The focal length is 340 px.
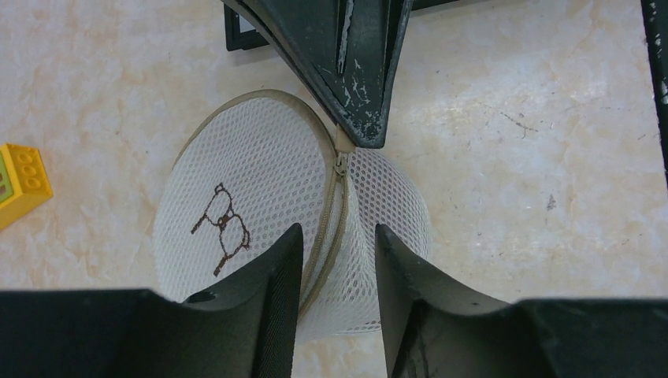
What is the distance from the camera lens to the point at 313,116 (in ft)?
0.617

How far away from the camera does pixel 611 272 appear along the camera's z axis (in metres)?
0.253

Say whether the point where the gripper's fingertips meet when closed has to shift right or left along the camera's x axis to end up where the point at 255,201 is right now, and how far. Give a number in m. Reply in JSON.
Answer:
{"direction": "left", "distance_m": 0.048}

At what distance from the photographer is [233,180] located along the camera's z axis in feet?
0.688

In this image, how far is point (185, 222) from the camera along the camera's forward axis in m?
0.227

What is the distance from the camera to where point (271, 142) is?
196 mm

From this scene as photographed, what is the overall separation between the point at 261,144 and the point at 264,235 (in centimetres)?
5.4

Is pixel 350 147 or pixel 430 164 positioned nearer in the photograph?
pixel 350 147

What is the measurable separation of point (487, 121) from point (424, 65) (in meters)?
0.074

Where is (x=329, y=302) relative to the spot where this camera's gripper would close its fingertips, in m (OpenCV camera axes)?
(-0.005, 0.036, 0.017)

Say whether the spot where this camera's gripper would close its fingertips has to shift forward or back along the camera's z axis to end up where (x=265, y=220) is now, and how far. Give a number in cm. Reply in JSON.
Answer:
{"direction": "forward", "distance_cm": 4.0}

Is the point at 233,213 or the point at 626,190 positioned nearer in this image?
the point at 233,213

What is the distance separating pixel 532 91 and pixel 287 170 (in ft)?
0.721

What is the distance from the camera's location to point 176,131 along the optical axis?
1.163 feet

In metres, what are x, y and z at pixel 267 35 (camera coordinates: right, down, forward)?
(-0.031, -0.066, 0.145)

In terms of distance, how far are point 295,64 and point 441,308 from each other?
0.388 ft

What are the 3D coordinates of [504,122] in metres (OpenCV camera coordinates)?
(0.137, -0.055, 0.281)

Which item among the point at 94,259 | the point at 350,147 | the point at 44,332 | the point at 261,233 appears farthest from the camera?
the point at 94,259

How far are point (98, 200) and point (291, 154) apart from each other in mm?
303

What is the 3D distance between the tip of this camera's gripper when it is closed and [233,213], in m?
0.085

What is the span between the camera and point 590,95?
267mm

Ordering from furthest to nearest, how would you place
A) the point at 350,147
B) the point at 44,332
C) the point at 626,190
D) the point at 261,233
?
the point at 626,190 > the point at 261,233 > the point at 350,147 > the point at 44,332

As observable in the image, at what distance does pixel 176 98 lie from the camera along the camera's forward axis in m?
0.358

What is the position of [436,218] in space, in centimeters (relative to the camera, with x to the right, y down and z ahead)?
(8.2, 2.5, 28.6)

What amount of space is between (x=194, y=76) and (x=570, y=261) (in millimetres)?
385

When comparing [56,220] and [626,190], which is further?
[56,220]

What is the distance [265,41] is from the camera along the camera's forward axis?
32.4cm
